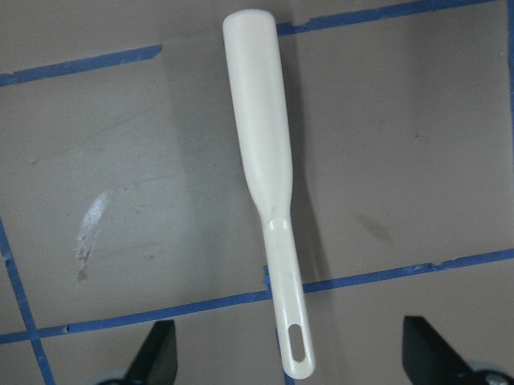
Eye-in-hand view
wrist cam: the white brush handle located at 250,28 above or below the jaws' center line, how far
That's 15.7 cm up, gripper frame.
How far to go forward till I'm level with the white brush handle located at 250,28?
Still 11.0 cm.
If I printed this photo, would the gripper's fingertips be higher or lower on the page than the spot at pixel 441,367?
In the photo, the gripper's fingertips appear higher than the spot at pixel 441,367.
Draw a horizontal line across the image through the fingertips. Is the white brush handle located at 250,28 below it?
No.
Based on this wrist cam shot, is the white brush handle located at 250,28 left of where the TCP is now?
Yes
